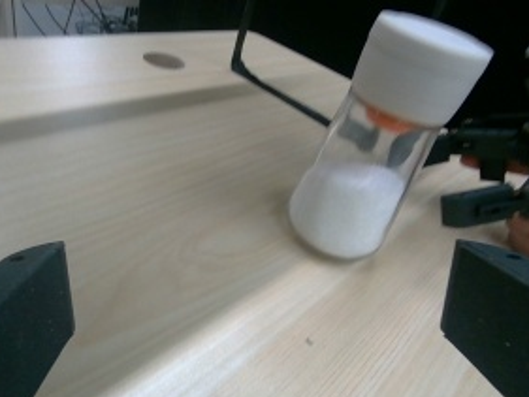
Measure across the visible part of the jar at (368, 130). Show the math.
Physical span ≈ 4.9 cm
Edge pixels: (336, 114), (424, 158)
Apparent span = sqrt((424 - 336)^2 + (158 - 114)^2) = 98 px
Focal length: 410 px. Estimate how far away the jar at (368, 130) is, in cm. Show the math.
Depth = focal length * physical span / apparent span = 410 * 4.9 / 98 = 20.5 cm
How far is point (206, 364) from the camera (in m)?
0.163
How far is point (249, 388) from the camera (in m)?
0.159
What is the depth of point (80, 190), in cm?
22.5
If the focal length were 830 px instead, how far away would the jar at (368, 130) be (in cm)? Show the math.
Depth = focal length * physical span / apparent span = 830 * 4.9 / 98 = 41.5 cm
